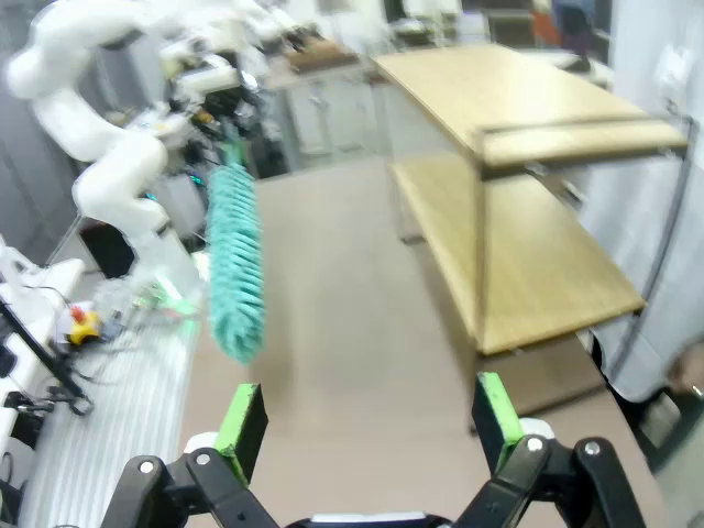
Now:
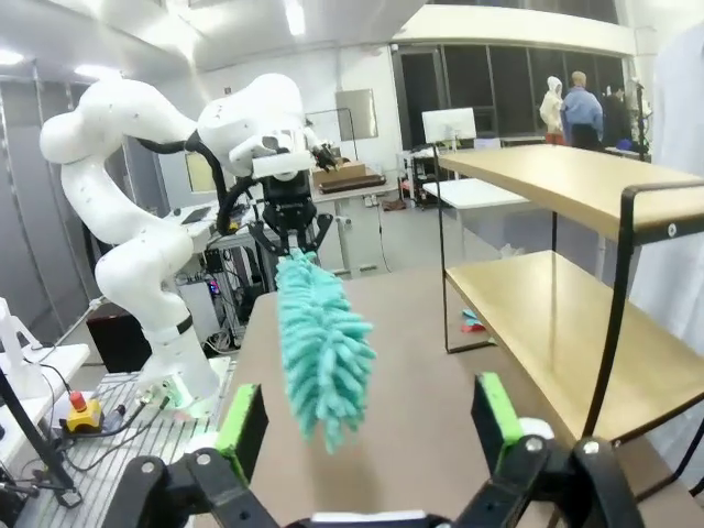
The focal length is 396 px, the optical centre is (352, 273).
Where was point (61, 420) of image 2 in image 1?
[65, 335]
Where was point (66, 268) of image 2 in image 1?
[52, 182]
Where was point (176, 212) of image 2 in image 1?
[152, 107]
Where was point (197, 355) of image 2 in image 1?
[178, 255]
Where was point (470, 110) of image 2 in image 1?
out of view
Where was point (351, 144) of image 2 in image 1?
[329, 19]
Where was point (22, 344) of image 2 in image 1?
[21, 271]
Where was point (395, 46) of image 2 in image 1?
out of view
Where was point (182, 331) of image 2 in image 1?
[161, 235]
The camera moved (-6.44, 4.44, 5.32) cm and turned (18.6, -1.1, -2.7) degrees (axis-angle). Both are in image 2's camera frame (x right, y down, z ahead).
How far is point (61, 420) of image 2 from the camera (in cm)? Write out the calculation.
Match in image 1: (65, 335)
Lens distortion: too large to triangulate
Depth ~ 77.6 cm
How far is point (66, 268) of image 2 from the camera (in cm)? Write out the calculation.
Match in image 1: (52, 182)
Lens distortion: too large to triangulate
Depth ~ 340.0 cm
